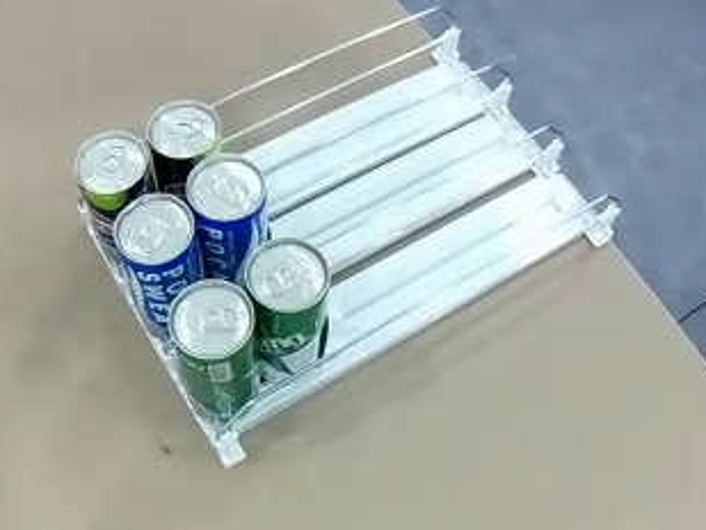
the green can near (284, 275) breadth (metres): 0.042
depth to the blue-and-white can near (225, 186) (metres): 0.522
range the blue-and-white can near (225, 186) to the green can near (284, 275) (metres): 0.075
